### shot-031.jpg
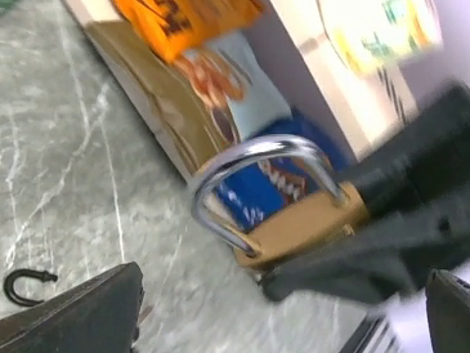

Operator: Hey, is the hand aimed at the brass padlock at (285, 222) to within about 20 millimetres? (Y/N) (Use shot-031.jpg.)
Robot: N.
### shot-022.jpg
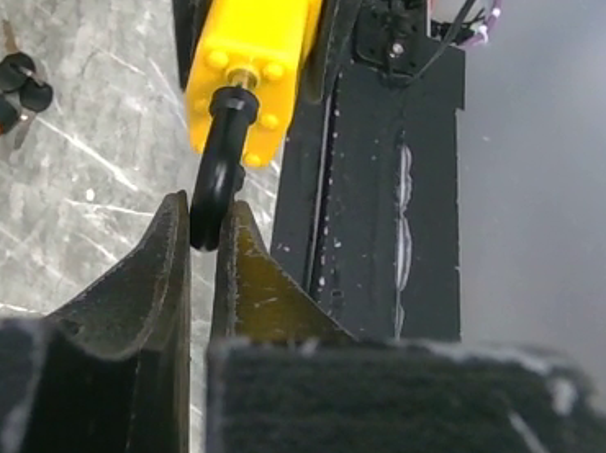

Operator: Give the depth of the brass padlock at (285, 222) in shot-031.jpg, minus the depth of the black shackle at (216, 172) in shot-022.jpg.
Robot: 77 millimetres.
